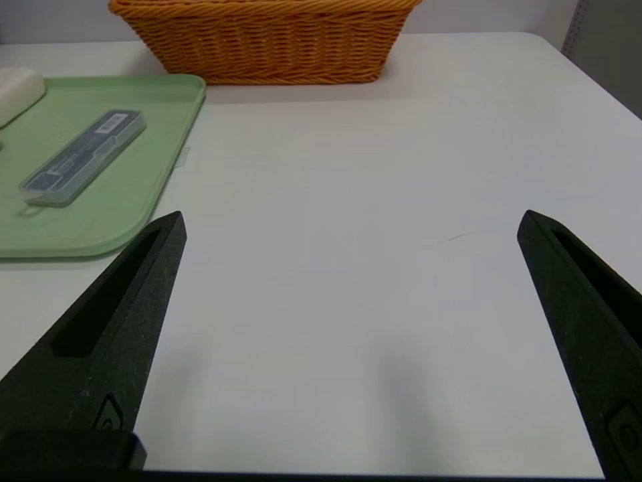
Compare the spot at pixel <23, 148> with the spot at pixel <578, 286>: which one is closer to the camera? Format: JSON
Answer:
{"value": "spot at pixel <578, 286>"}
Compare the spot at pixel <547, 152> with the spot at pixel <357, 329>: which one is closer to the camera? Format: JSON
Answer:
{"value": "spot at pixel <357, 329>"}
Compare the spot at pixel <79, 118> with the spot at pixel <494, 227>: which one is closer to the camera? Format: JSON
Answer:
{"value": "spot at pixel <494, 227>"}
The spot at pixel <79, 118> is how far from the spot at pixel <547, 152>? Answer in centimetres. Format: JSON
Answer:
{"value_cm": 40.2}
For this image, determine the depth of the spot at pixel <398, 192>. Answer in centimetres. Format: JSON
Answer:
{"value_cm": 30.6}
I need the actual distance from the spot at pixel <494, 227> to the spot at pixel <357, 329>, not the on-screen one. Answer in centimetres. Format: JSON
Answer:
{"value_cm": 12.1}
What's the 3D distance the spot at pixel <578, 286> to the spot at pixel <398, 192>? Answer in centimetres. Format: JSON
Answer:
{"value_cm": 22.2}
